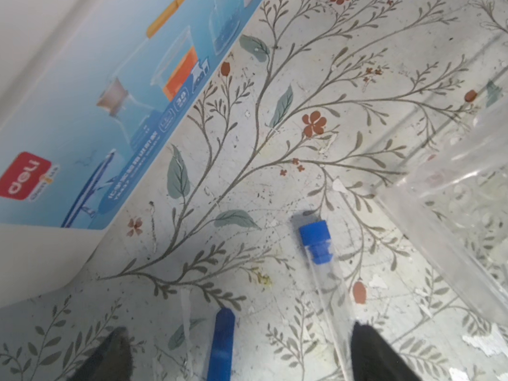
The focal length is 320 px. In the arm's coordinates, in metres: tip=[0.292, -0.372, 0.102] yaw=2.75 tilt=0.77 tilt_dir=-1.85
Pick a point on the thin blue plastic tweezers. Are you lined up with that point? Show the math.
Thin blue plastic tweezers: at (218, 374)
Going straight down, the gripper lands at: (254, 309)
Gap right in the picture ≈ -0.018 m
Gap up in the picture ≈ -0.028 m
Picture right, in the arm's axes = (cos(yaw), sin(yaw)) = (cos(2.75), sin(2.75)) = (-0.924, 0.382)
Picture up, in the arm's axes = (-sin(yaw), cos(yaw)) = (-0.382, -0.924)
Move = gap right * picture right + gap up * picture up = -0.018 * (-0.924, 0.382) + (-0.028) * (-0.382, -0.924) = (0.027, 0.019) m
Goal = tip + move = (0.292, -0.372) + (0.027, 0.019) = (0.319, -0.353) m
Length of the move = sqrt(0.027^2 + 0.019^2) = 0.033 m
Lined up (within 0.02 m)? 0.033 >= 0.02, so no
